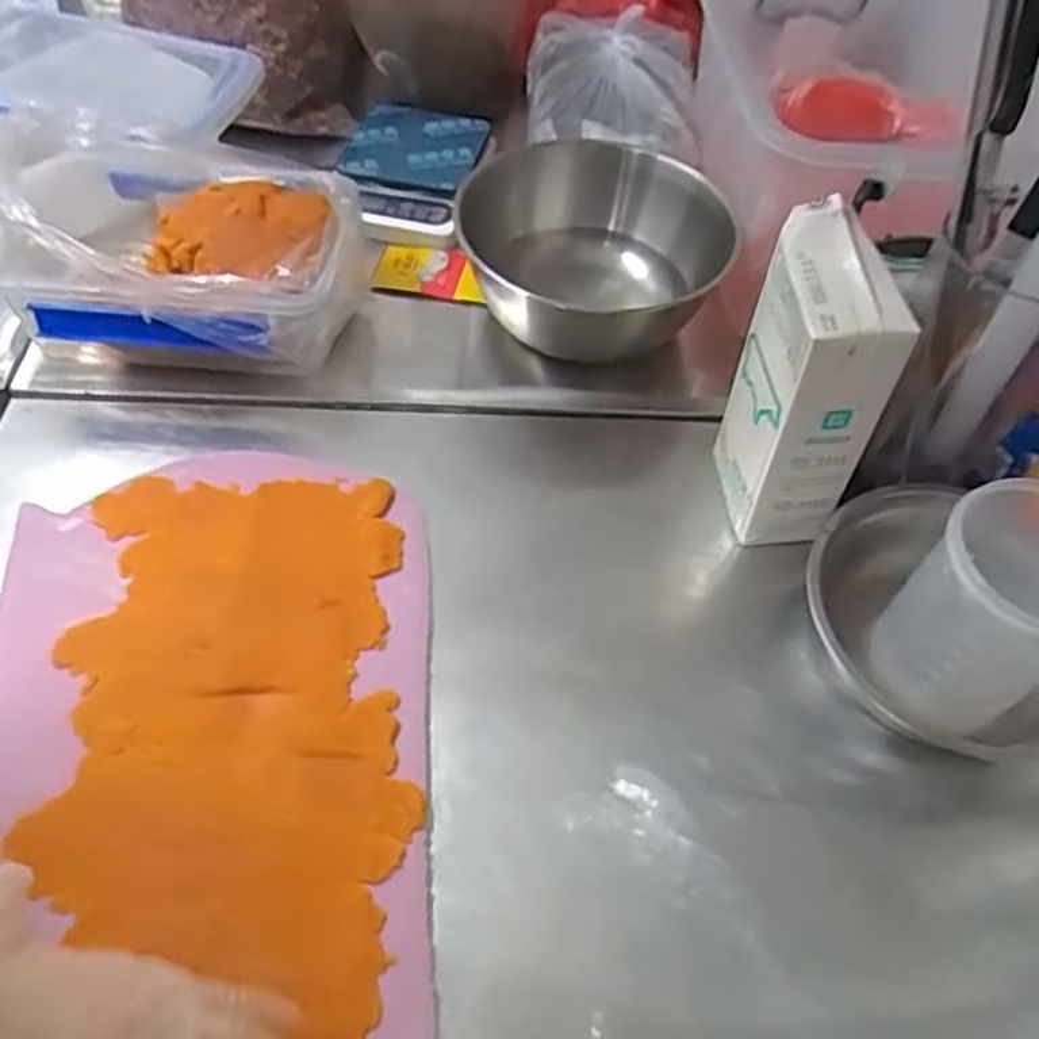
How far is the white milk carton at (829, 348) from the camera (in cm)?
55.7
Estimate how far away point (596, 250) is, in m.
0.672
